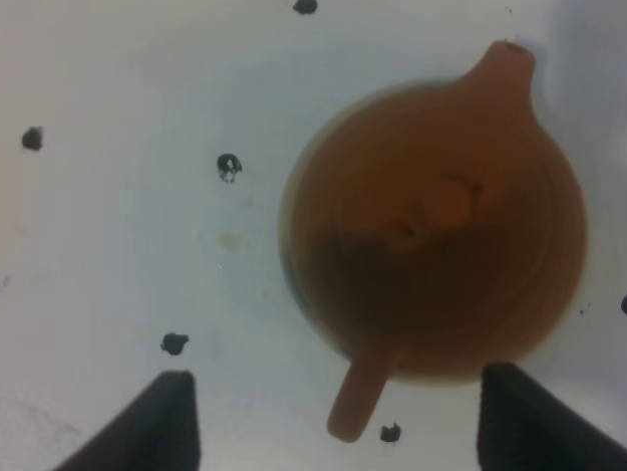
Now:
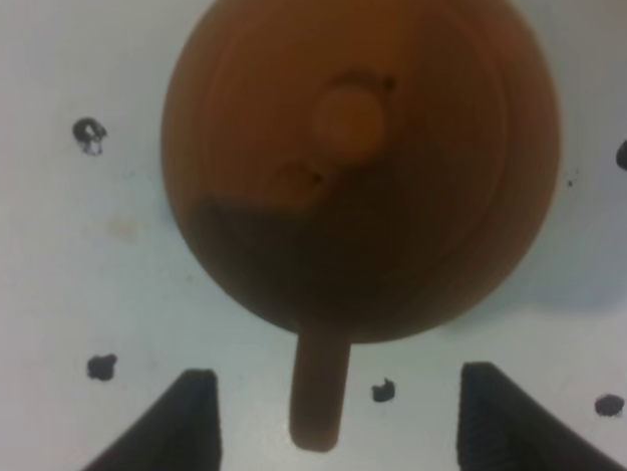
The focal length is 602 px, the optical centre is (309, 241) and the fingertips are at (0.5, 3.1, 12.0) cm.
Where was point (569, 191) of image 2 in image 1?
[580, 317]
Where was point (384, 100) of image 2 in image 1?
[472, 196]
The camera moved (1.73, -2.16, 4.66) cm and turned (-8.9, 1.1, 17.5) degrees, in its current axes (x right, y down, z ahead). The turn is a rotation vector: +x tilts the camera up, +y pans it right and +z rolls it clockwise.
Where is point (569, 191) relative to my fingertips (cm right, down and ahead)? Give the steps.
Match in image 1: (580, 317)
Lens distortion: small
Corrected for the turn = (580, 317) rotated by (8.9, -1.1, -17.5) degrees = (563, 142)
Shift in y = 142 - 191 = -49 px
Pixels from centre = 142 - 241 = -99 px
Depth = (focal length * move down - pixels from centre * move ahead) / shift = (602 * (-2.16) - (-99) * 4.66) / (-49) = (-1300.32 - (-461.34)) / (-49) = -838.98 / (-49) = 17.1 cm
Right of the camera = (x - centre x) * depth / focal length = (569 - 309) * 17.1 / 602 = 7.4 cm
Down from the camera = (y - centre y) * depth / focal length = (191 - 241) * 17.1 / 602 = -1.4 cm
Offset = (right, down, depth) - fingertips = (7.4, -1.4, 17.1) - (0.5, 3.1, 12.0) = (6.9, -4.5, 5.1) cm
Between the fingers? no
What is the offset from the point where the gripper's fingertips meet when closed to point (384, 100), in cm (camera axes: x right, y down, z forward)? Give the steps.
Match in image 1: (472, 196)
Lens distortion: small
Corrected for the turn = (472, 196) rotated by (8.9, -1.1, -17.5) degrees = (429, 55)
Shift in x = 429 - 384 = 45 px
Pixels from centre = 429 - 309 = 120 px
Depth = (focal length * move right - pixels from centre * move ahead) / shift = (602 * 1.73 - 120 * 4.66) / 45 = (1041.46 - 559.2) / 45 = 482.26 / 45 = 10.7 cm
Right of the camera = (x - centre x) * depth / focal length = (384 - 309) * 10.7 / 602 = 1.3 cm
Down from the camera = (y - centre y) * depth / focal length = (100 - 241) * 10.7 / 602 = -2.5 cm
Offset = (right, down, depth) - fingertips = (1.3, -2.5, 10.7) - (0.5, 3.1, 12.0) = (0.8, -5.6, -1.3) cm
Between the fingers? no
